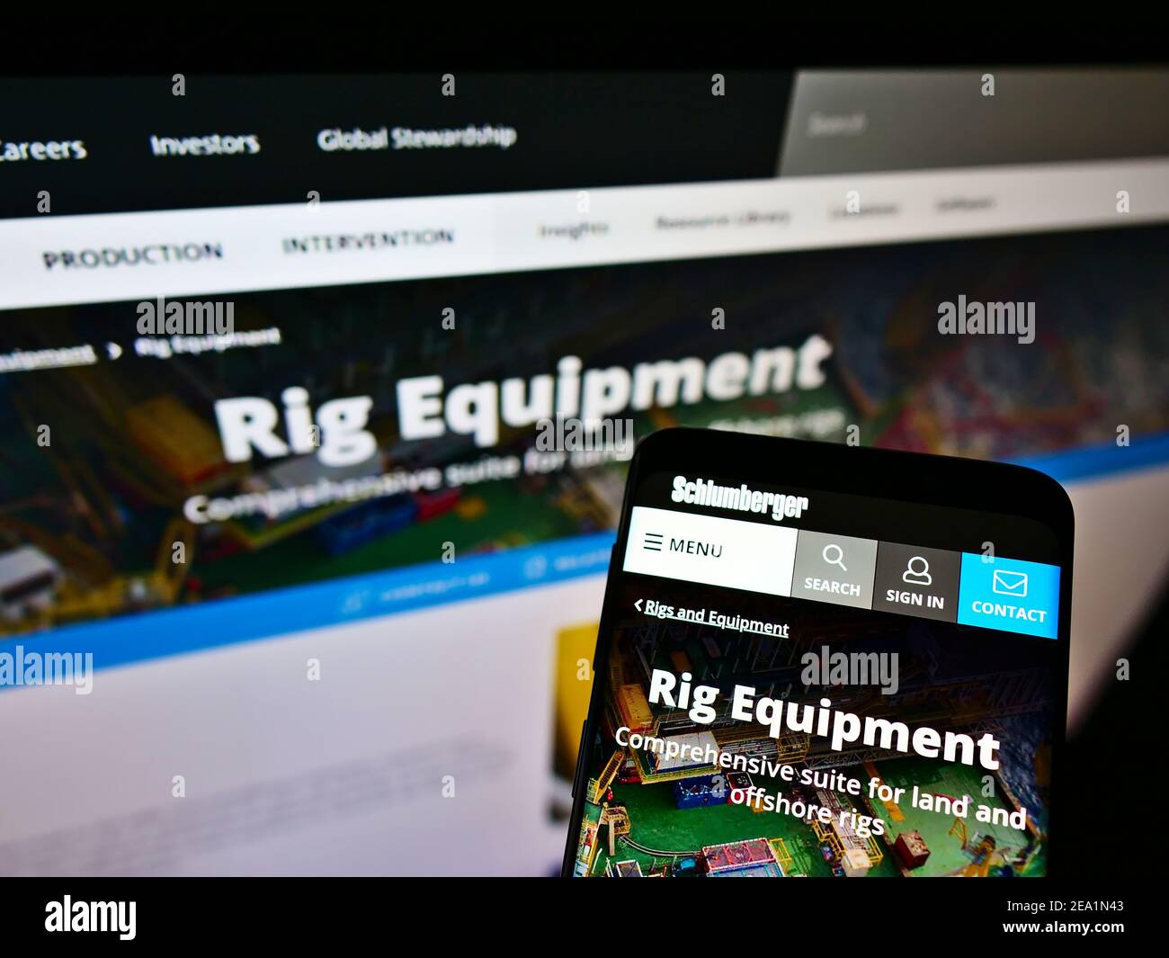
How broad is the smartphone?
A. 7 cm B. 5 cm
A
